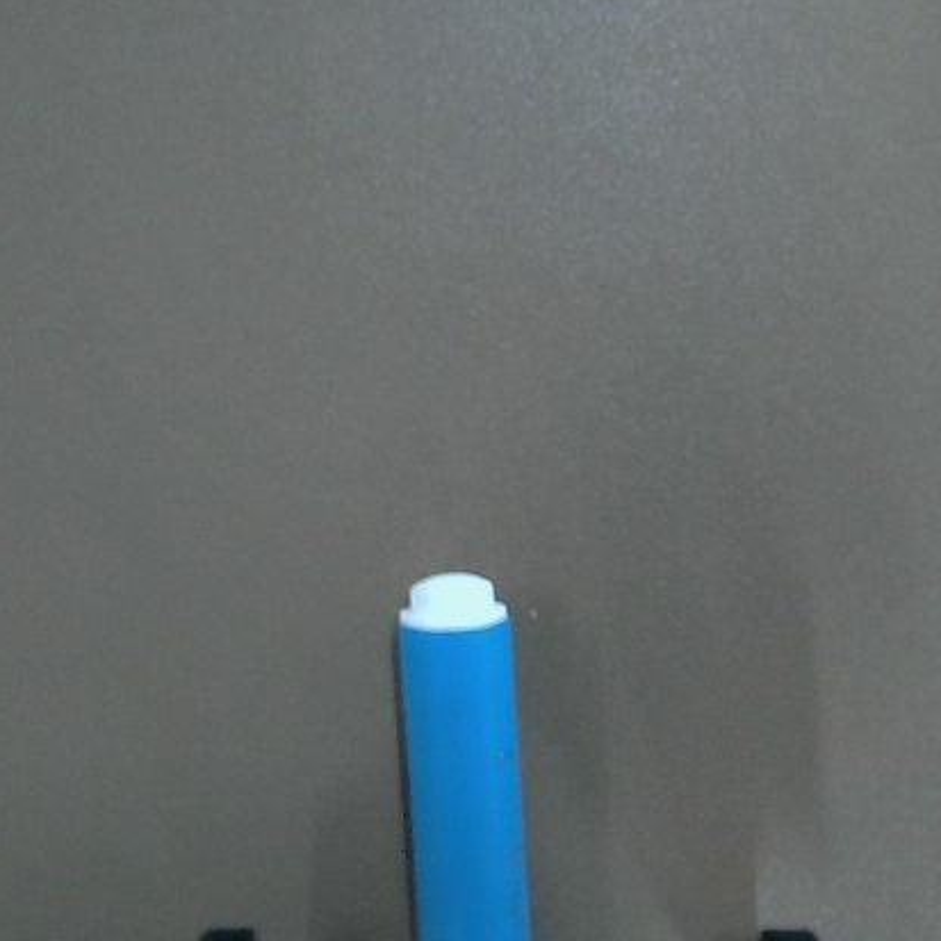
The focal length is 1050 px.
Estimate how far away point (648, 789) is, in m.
0.152
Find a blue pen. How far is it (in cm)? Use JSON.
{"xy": [454, 634], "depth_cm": 14.2}
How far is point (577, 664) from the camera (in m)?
0.154
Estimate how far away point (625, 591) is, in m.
0.154
